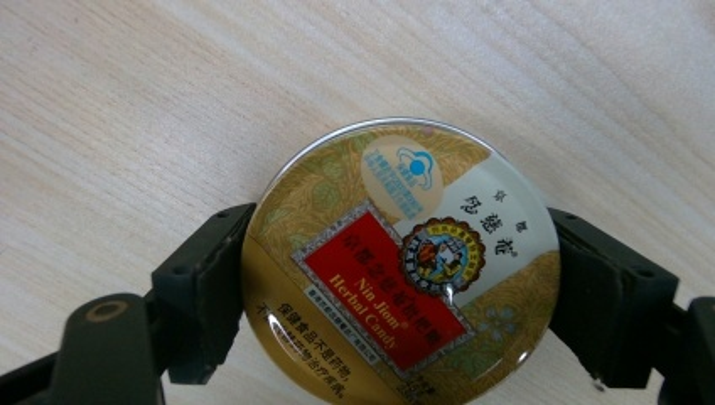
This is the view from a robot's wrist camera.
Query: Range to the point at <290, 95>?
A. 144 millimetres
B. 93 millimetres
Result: B.
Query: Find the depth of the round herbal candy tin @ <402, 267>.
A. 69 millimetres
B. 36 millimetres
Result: A.
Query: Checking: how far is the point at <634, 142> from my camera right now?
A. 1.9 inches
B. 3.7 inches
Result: B.
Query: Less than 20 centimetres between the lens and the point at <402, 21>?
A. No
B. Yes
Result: B.
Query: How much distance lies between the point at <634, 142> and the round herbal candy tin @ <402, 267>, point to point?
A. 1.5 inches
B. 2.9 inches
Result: B.
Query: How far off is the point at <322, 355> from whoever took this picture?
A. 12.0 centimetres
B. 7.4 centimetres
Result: B.
